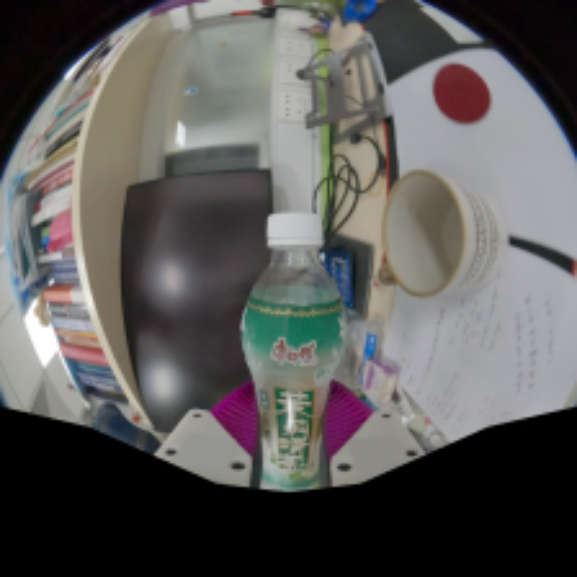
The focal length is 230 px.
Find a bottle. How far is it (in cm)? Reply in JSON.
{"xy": [292, 325], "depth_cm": 9.4}
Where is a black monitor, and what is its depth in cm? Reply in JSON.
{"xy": [194, 248], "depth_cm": 38.8}
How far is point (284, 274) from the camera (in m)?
0.10
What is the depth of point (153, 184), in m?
0.36
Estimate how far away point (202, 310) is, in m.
0.40
